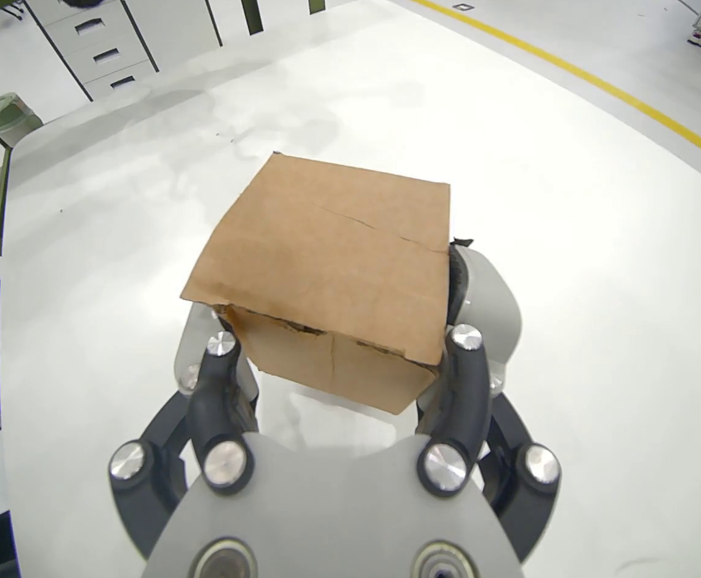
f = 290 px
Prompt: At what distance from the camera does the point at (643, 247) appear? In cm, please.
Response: 21.2

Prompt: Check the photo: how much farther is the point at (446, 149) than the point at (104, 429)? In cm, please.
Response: 8.4

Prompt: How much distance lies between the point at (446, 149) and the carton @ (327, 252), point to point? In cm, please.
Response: 23.2

